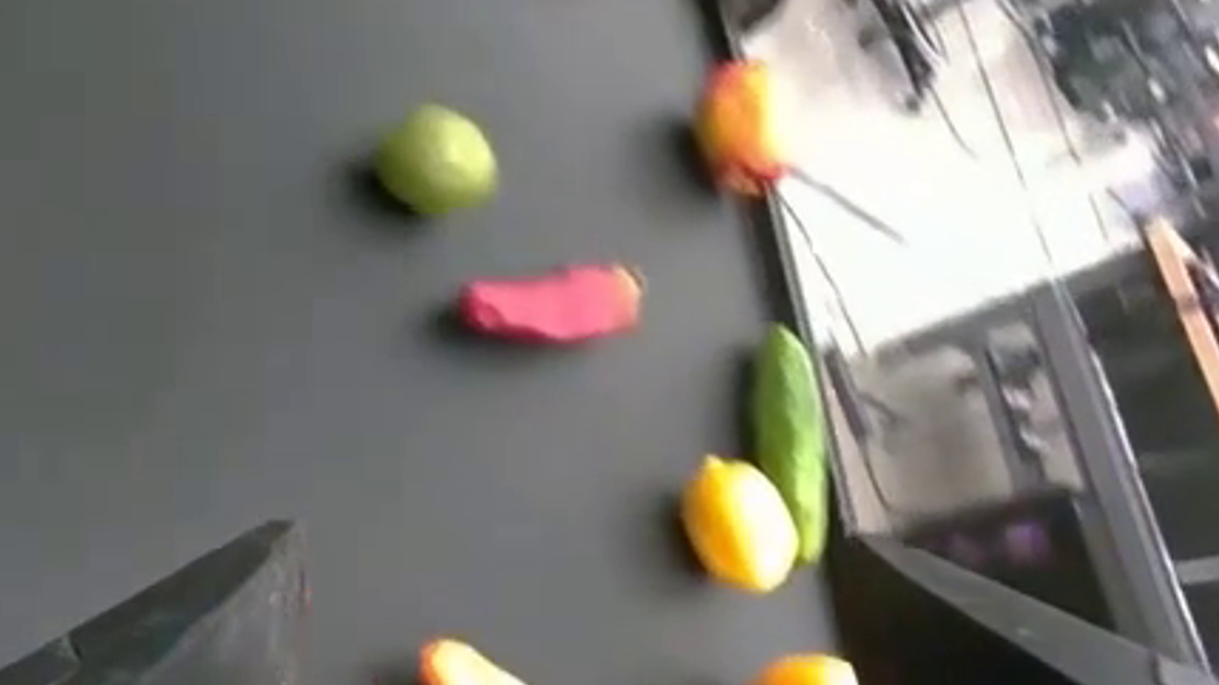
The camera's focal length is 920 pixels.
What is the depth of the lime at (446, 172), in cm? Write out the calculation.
True size ≈ 5.0 cm
Endpoints: (400, 126), (476, 202)
Size in pixels = sqrt((476 - 400)^2 + (202 - 126)^2) = 107 px
Distance from the camera = focal length * true size / size in pixels = 920 * 5.0 / 107 = 43.0 cm
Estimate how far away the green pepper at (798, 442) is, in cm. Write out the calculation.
True size ≈ 4.4 cm
Endpoints: (755, 445), (826, 441)
Size in pixels = sqrt((826 - 755)^2 + (445 - 441)^2) = 71 px
Distance from the camera = focal length * true size / size in pixels = 920 * 4.4 / 71 = 57.0 cm
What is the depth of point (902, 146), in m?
3.810
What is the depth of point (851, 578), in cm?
10.3
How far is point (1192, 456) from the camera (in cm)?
240.5
